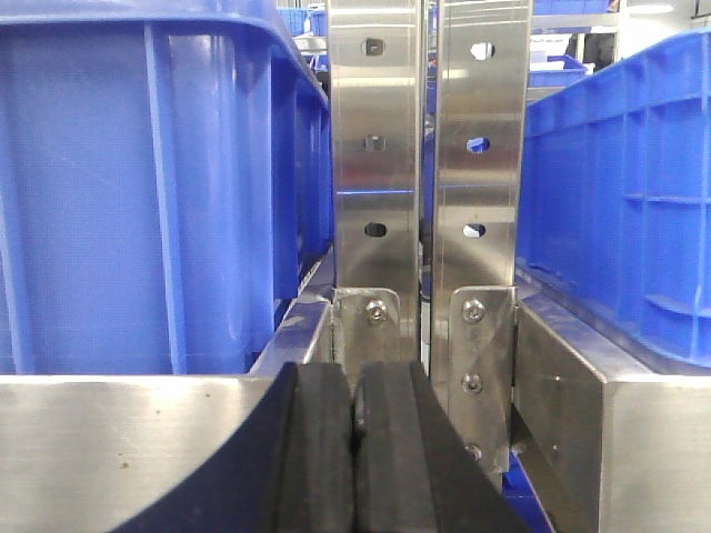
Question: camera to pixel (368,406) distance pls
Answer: 0.094 m

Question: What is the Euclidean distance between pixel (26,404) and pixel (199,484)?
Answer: 0.188 m

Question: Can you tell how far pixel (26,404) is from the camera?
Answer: 0.223 m

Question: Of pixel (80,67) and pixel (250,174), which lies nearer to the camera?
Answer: pixel (80,67)

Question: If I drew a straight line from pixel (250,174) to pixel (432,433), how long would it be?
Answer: 0.198 m

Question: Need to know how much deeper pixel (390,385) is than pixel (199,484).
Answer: 0.027 m

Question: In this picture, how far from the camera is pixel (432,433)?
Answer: 0.087 m

